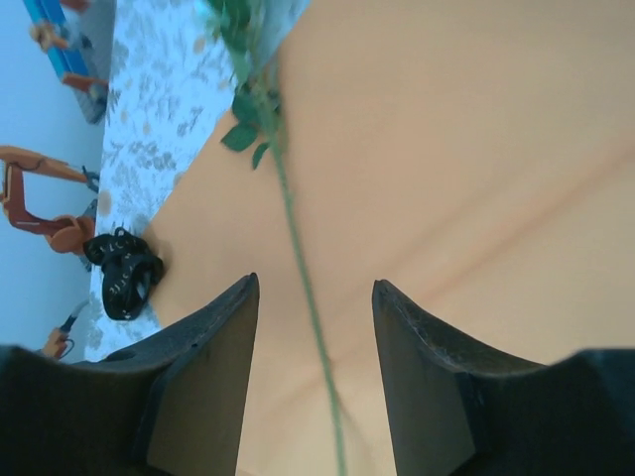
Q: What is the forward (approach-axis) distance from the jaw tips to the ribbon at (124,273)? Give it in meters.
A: 0.201 meters
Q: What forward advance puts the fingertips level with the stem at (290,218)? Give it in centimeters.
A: 18.4 centimeters
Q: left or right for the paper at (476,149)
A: right
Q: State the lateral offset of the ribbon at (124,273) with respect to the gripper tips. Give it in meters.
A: left: 0.248 meters
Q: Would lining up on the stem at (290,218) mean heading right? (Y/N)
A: N
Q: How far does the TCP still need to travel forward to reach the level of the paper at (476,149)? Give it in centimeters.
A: 16.0 centimeters
